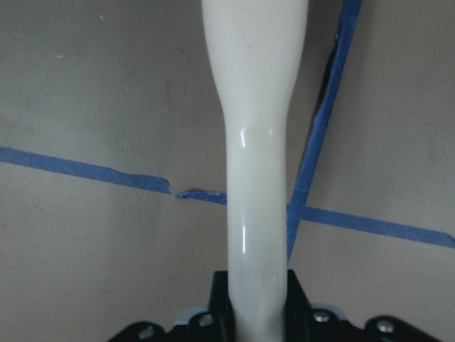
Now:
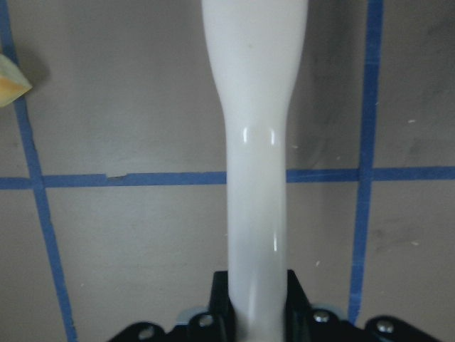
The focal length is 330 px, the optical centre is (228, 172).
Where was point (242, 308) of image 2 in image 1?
moved
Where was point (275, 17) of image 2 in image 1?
moved
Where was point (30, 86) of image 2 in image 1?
out of view
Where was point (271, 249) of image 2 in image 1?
moved
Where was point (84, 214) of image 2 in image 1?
out of view
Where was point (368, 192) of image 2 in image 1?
out of view
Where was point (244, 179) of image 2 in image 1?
moved
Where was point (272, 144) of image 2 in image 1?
moved
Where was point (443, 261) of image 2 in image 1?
[33, 257]
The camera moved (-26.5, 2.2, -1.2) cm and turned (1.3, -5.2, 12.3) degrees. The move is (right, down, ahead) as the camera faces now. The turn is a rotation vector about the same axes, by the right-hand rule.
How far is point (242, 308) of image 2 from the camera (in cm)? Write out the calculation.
Same point in image 1: it moved, so can't triangulate
Depth by eye ≈ 12.0 cm
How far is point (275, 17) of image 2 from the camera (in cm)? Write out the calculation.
Same point in image 1: it moved, so can't triangulate
Depth by eye ≈ 11.3 cm
